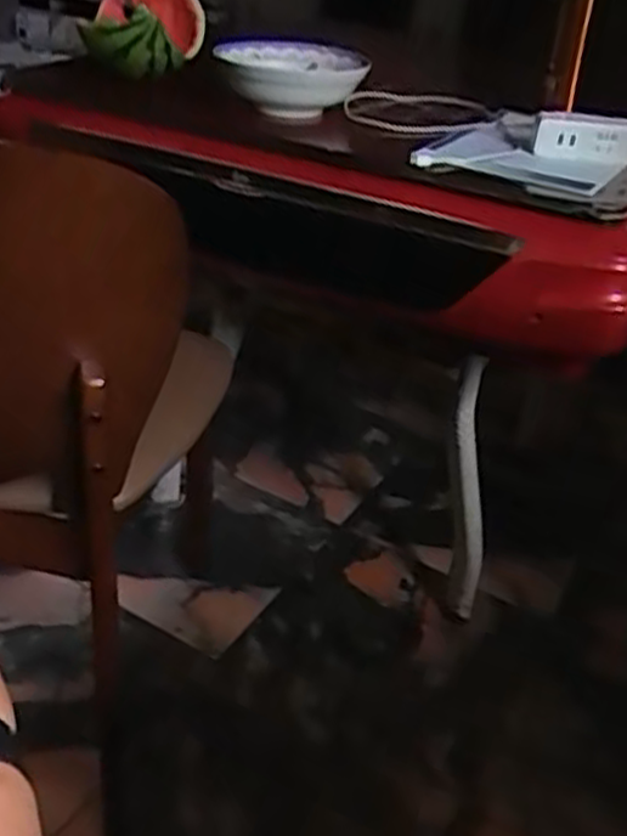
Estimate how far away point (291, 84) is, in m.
1.121
